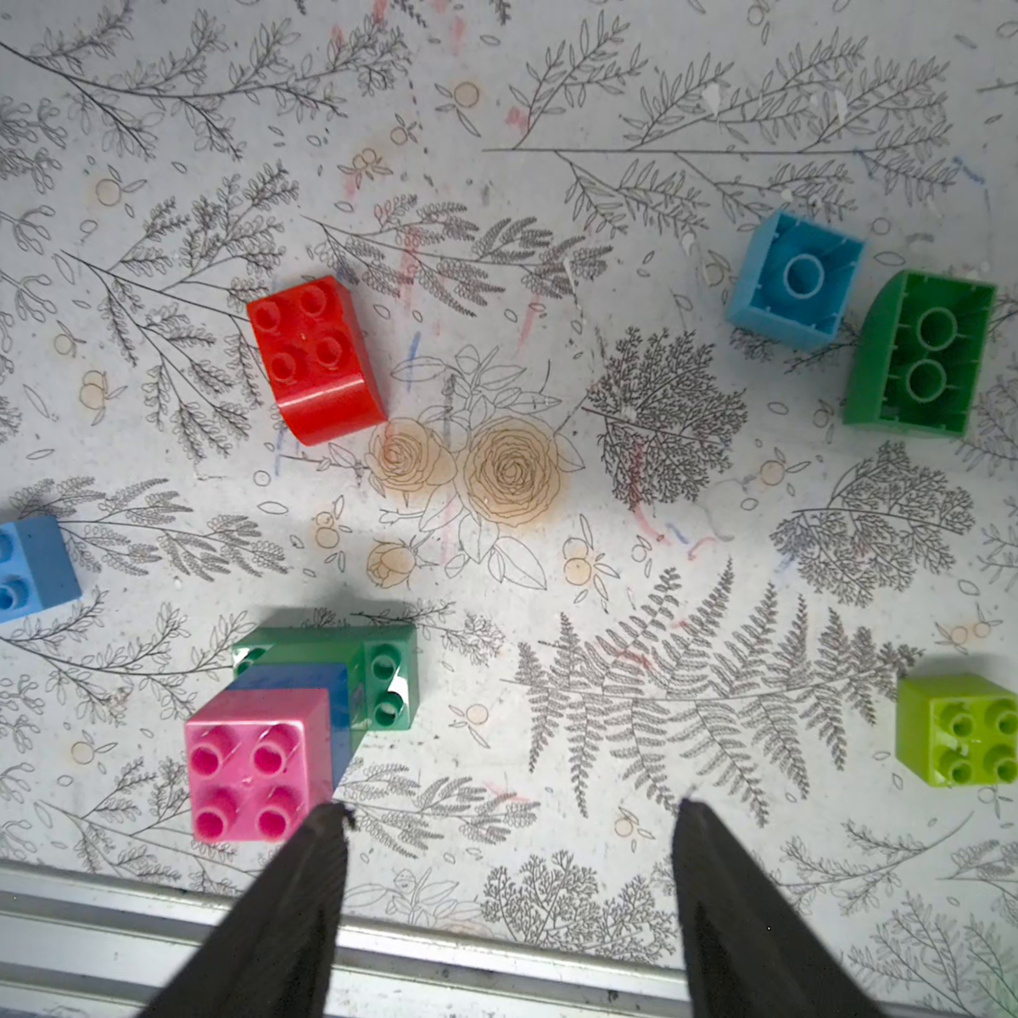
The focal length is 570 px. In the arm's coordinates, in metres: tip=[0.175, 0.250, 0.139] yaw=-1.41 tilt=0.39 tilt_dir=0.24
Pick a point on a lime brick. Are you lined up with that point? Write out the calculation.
Lime brick: at (955, 712)
Going straight down, the gripper lands at: (523, 622)
Error right in the image ≈ 0.153 m
Error up in the image ≈ -0.023 m
Image right, in the arm's axes = (cos(yaw), sin(yaw)) = (cos(-1.41), sin(-1.41)) = (0.160, -0.987)
Image up, in the arm's axes = (-sin(yaw), cos(yaw)) = (0.987, 0.160)
Move = error right × image right + error up × image up = 0.153 × (0.160, -0.987) + (-0.023) × (0.987, 0.160) = (0.002, -0.155) m
Goal = tip + move = (0.175, 0.250) + (0.002, -0.155) = (0.177, 0.095) m
Length of the move = √(0.002² + (-0.155)²) = 0.155 m
Lined up (within 0.02 m)? 0.155 ≥ 0.02, so no
